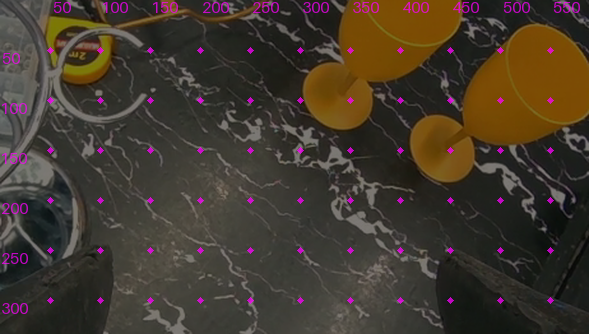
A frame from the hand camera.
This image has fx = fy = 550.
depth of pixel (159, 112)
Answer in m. about 0.512 meters
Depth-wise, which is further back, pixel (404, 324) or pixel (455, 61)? pixel (455, 61)
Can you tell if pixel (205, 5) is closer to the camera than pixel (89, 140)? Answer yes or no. no
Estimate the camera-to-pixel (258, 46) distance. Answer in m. about 0.564 meters
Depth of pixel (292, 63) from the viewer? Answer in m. about 0.569 meters
